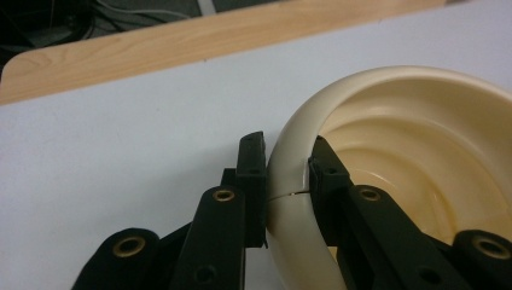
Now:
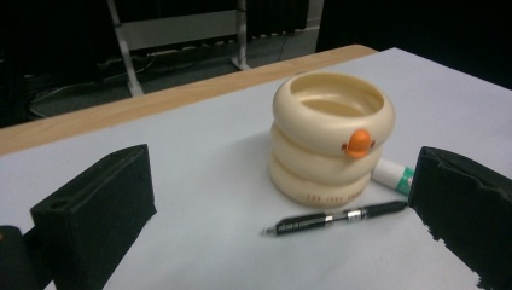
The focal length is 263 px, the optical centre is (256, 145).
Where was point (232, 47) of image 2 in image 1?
out of view
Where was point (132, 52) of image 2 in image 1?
out of view
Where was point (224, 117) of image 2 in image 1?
[353, 67]
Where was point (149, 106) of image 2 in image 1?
[244, 30]
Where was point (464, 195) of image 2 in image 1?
on the gripper
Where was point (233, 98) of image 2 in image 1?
[364, 35]
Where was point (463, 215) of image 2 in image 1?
on the gripper
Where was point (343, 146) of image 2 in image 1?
out of view
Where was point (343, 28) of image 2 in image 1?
out of view
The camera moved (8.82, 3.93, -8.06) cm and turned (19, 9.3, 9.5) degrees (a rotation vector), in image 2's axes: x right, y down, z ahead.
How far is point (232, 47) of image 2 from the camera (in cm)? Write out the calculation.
In image 1: out of view, so can't triangulate
Depth by eye ≈ 216.6 cm
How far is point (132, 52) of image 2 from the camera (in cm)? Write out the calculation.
In image 1: out of view, so can't triangulate
Depth by eye ≈ 180.2 cm
